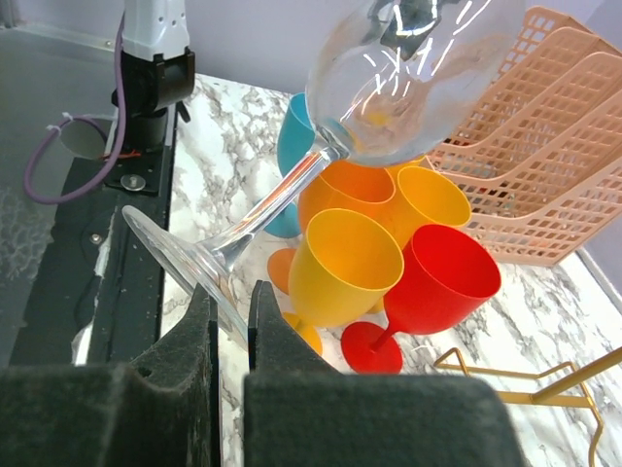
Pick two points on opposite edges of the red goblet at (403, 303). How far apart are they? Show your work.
Actual size ≈ 18.3 cm
Endpoints: (343, 353), (478, 243)
Apparent size = √((478 - 343)² + (353 - 243)²) = 174 px
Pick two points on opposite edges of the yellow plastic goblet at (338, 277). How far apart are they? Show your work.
Actual size ≈ 7.3 cm
Endpoints: (302, 242), (369, 308)
Apparent size = √((369 - 302)² + (308 - 242)²) = 94 px
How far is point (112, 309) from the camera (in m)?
0.42
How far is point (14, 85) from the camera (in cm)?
60.8
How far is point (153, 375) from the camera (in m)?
0.07
